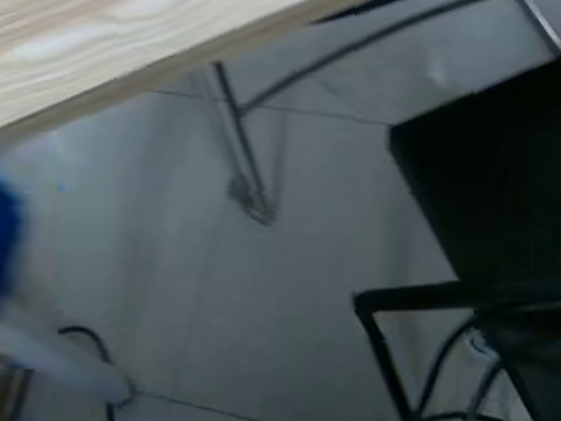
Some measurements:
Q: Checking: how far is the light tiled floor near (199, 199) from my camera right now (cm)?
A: approx. 107.2 cm
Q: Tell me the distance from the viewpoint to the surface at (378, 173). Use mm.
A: approx. 1054 mm
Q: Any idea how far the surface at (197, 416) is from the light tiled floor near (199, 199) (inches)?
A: approx. 12.1 in
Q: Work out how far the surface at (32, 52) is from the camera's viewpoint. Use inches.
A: approx. 12.0 in
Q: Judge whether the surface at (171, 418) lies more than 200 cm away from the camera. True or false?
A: false
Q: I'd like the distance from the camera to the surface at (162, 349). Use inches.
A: approx. 39.3 in
